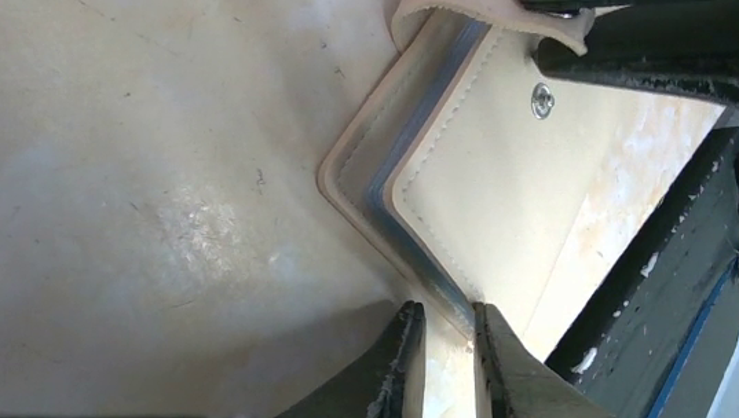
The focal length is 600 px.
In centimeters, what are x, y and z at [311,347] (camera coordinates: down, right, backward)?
(3.1, -1.2, -13.3)

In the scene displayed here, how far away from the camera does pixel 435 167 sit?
12.8 cm

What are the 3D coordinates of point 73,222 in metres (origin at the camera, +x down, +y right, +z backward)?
(0.002, -0.047, -0.101)

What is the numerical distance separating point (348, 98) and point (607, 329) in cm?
15.2

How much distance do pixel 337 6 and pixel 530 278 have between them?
3.37 inches

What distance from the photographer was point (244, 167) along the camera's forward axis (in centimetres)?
12.0

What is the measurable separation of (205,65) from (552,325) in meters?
0.143

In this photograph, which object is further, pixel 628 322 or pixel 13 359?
pixel 628 322

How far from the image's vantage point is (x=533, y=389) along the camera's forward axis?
0.087m

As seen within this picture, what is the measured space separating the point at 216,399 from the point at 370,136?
6.6 centimetres

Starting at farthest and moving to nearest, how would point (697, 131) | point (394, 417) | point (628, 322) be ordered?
point (697, 131)
point (628, 322)
point (394, 417)

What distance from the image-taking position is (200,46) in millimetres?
114

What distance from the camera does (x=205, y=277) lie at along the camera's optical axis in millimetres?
116

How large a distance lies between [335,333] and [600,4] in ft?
0.299

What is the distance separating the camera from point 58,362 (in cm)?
10.0

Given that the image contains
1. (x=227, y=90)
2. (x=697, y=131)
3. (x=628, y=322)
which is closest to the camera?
(x=227, y=90)

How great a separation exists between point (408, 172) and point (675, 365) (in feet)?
0.726

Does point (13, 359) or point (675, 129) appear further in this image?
point (675, 129)

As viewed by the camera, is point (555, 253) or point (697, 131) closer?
point (555, 253)

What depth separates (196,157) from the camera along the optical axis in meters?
0.114

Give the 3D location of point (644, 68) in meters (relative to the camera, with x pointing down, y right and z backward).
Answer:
(-0.029, 0.057, -0.119)

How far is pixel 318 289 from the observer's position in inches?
5.25

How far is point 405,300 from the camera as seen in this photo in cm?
15.1
